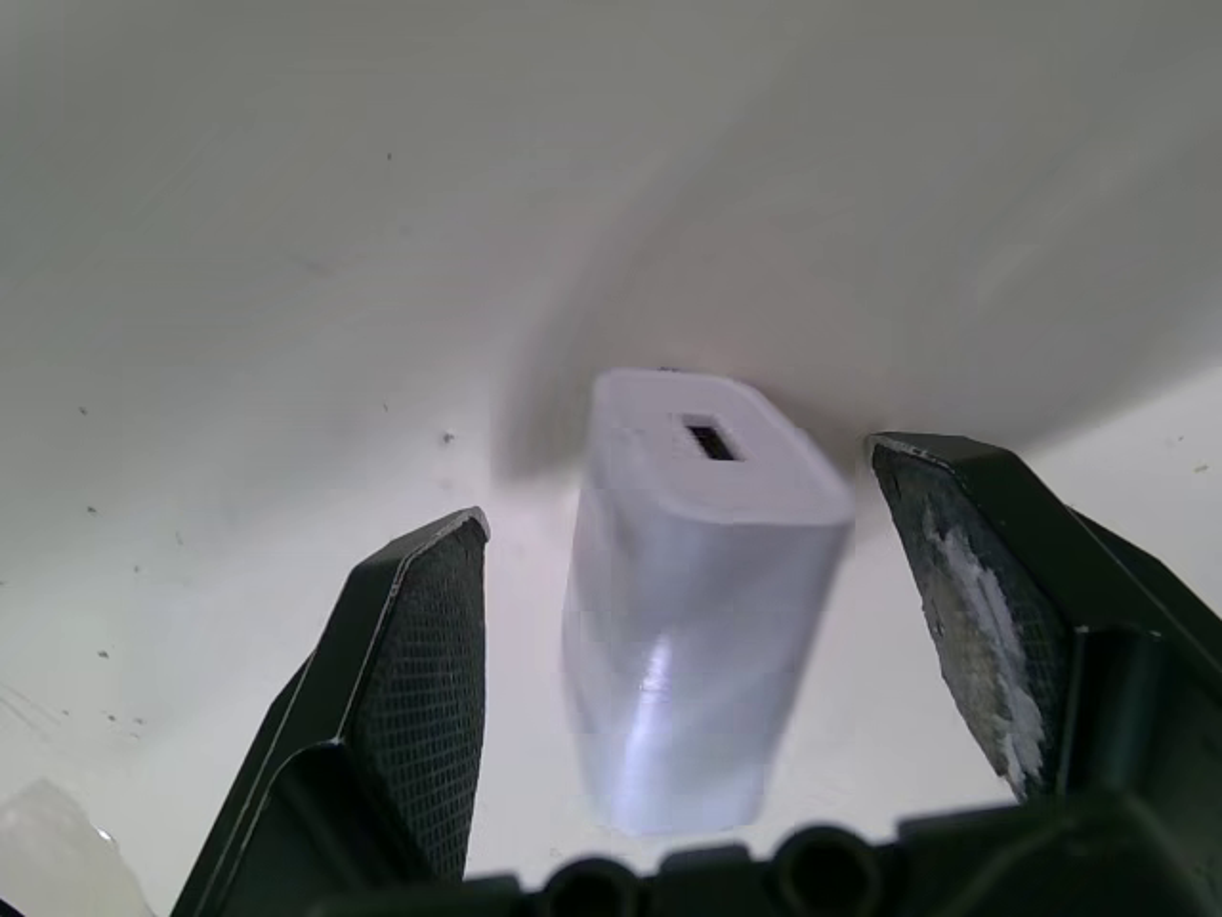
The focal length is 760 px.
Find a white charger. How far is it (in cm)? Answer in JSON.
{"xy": [695, 610], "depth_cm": 7.8}
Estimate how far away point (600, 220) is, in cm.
9.6
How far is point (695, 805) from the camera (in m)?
0.091
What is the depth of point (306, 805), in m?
0.062
